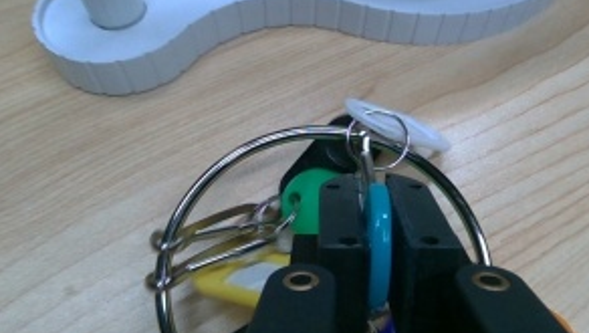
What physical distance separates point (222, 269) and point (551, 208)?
0.361 feet

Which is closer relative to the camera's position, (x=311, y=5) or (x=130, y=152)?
(x=130, y=152)

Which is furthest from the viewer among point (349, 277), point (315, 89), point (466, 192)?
point (315, 89)

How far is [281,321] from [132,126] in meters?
0.119

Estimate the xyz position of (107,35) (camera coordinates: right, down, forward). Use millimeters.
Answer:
(-66, -47, 164)

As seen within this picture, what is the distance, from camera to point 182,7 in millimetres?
171

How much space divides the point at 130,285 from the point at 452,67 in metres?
0.141

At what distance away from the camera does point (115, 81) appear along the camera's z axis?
161mm

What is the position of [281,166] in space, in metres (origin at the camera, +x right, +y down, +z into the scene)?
(-0.004, 0.000, 0.148)

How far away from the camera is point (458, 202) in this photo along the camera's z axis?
11.6 cm

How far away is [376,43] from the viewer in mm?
181

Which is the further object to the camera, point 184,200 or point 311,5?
point 311,5

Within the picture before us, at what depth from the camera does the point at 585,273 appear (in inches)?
5.09

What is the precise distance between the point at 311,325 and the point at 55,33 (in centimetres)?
15.4

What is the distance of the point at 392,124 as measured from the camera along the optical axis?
13.1 centimetres

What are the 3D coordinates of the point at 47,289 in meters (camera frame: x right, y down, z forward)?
(-0.071, 0.036, 0.130)

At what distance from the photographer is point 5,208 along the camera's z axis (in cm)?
14.4

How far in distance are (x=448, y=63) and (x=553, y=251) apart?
8.3 centimetres

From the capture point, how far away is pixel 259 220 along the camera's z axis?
0.120 meters

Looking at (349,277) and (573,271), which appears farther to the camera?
(573,271)

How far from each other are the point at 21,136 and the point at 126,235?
0.184 feet

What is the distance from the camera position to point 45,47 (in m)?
0.160

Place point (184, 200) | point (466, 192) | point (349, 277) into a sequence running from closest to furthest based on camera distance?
point (349, 277) → point (184, 200) → point (466, 192)
